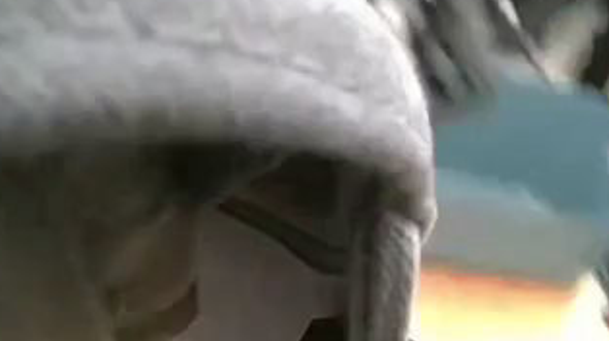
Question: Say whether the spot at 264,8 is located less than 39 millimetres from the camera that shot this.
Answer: no

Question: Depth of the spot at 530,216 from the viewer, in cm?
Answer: about 47.6 centimetres

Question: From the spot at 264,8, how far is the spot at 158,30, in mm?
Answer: about 12 millimetres

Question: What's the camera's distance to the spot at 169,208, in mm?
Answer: about 116 millimetres

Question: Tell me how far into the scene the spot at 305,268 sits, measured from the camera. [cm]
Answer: about 11.5 centimetres

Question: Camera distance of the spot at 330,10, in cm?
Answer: about 7.5 centimetres

